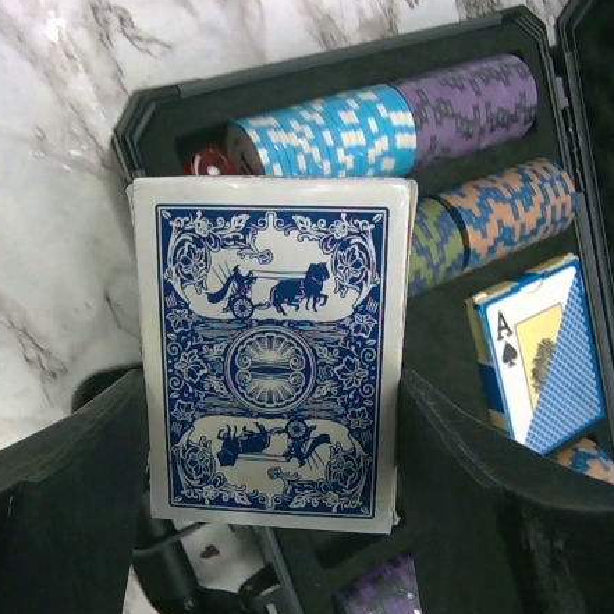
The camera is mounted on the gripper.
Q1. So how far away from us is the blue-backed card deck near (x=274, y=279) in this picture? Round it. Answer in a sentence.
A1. The depth of the blue-backed card deck near (x=274, y=279) is 0.13 m.

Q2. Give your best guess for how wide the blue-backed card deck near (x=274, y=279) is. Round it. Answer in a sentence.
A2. For the blue-backed card deck near (x=274, y=279), the width is 0.06 m.

